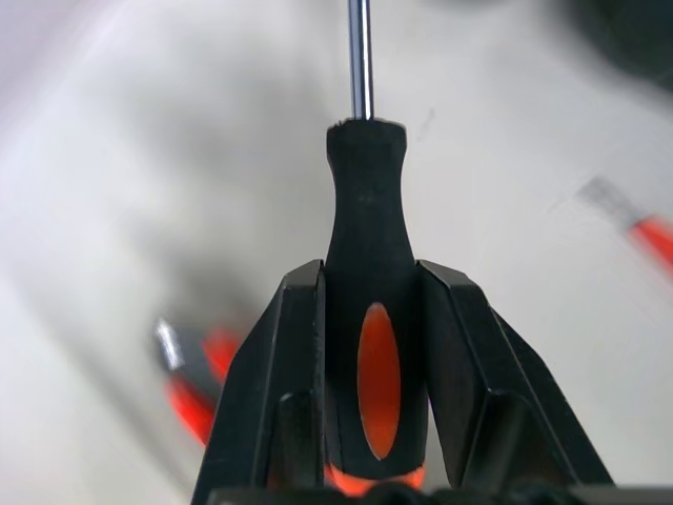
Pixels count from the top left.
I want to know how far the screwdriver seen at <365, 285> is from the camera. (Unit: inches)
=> 3.3
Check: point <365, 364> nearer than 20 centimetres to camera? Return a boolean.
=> True
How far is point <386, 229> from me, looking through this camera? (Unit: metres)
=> 0.086
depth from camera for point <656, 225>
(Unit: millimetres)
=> 110
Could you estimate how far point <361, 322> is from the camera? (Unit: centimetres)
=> 8.2
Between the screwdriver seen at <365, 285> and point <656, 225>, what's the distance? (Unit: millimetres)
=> 86
